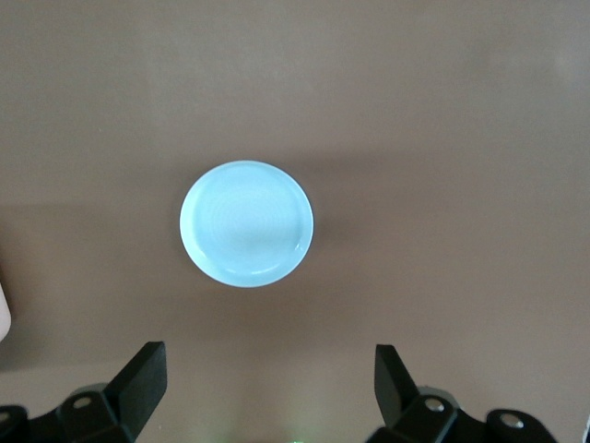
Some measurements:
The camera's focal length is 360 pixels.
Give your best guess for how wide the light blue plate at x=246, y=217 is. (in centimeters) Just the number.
18.6
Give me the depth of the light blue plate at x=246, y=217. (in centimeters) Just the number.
51.1
